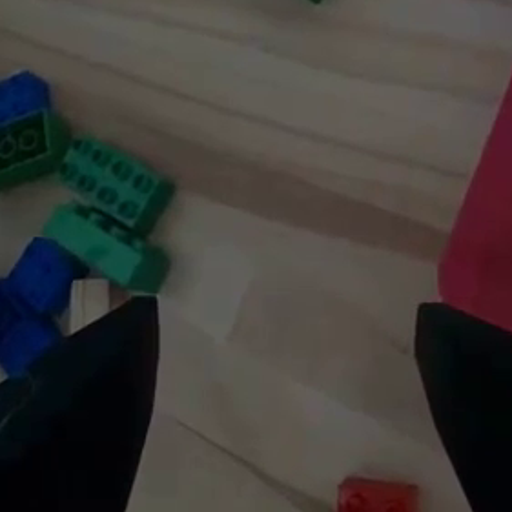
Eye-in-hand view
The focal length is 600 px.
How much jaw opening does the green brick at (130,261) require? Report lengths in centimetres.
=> Roughly 2.5 cm.
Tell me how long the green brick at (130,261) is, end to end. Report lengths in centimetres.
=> About 6.9 cm.
